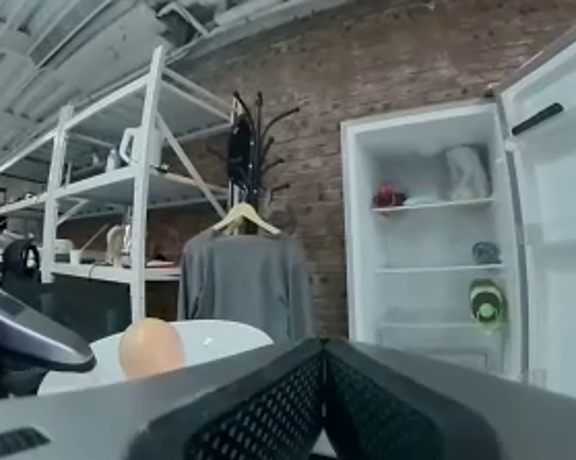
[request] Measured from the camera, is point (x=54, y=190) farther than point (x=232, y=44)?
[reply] No.
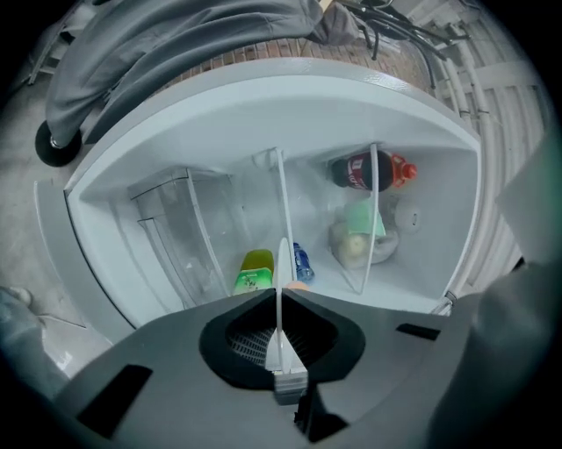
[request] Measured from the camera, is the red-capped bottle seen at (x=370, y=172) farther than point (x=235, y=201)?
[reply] No.
